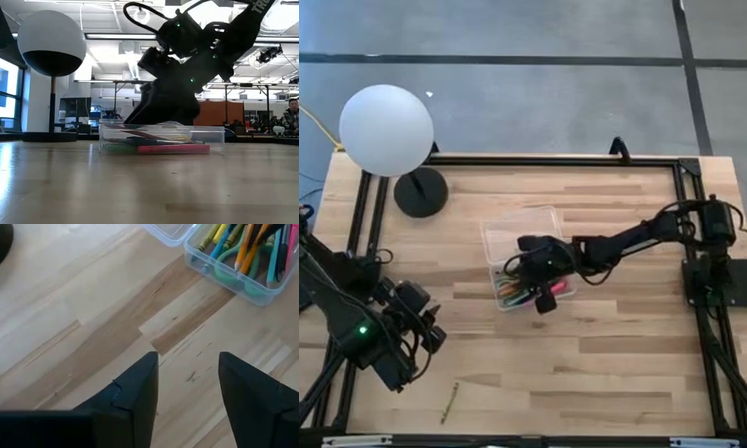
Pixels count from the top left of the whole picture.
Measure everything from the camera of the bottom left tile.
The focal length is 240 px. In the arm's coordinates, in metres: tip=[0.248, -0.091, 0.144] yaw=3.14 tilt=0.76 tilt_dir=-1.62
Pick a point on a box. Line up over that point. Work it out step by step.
Box: pixel (256, 287)
Where the gripper would land: (173, 402)
Gap right in the picture ≈ 0.100 m
Gap up in the picture ≈ 0.129 m
Picture right, in the arm's axes = (cos(yaw), sin(yaw)) = (cos(3.14), sin(3.14)) = (-1.000, 0.002)
Picture up, in the arm's axes = (-sin(yaw), cos(yaw)) = (-0.002, -1.000)
Move = gap right * picture right + gap up * picture up = 0.100 * (-1.000, 0.002) + 0.129 * (-0.002, -1.000) = (-0.100, -0.129) m
New position = tip + move = (0.248, -0.091) + (-0.100, -0.129) = (0.148, -0.220) m
Length of the move = sqrt((-0.100)^2 + (-0.129)^2) = 0.163 m
Lined up before moving (within 0.02 m)? 0.163 >= 0.02, so no
